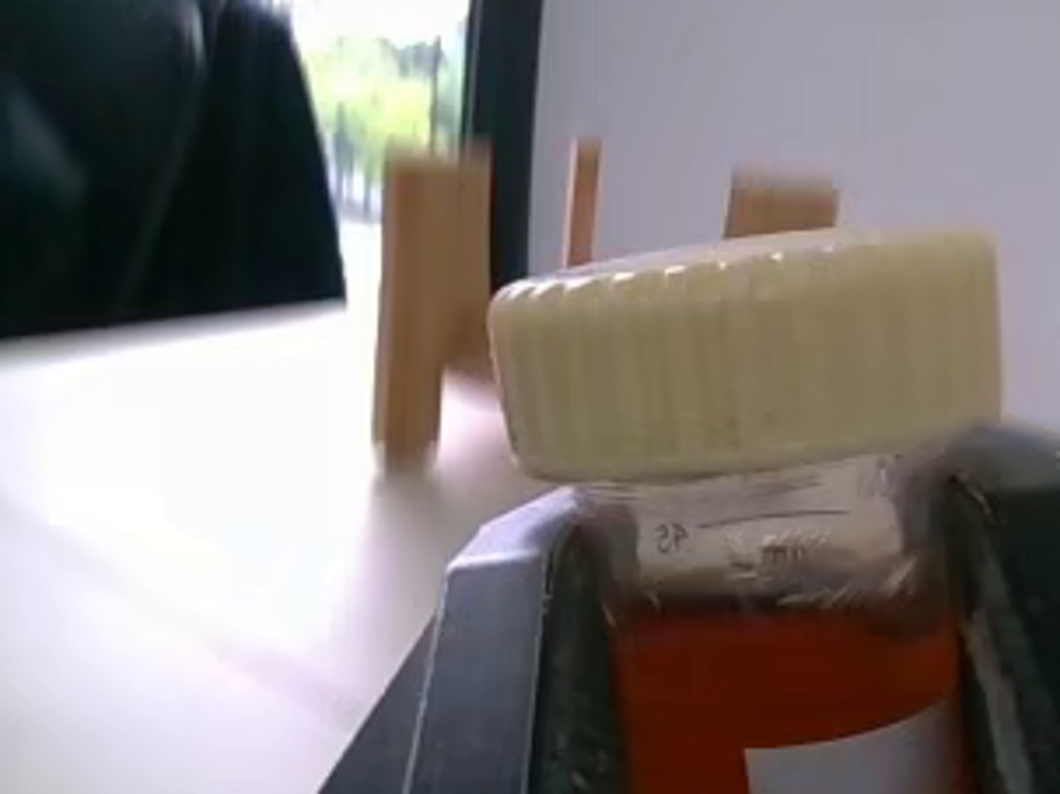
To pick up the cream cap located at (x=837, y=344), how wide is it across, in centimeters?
It measures about 1.3 cm.
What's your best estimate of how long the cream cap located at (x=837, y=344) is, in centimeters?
It's about 3.0 cm long.
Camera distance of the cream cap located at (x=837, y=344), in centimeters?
The cream cap located at (x=837, y=344) sits about 8.0 cm away.
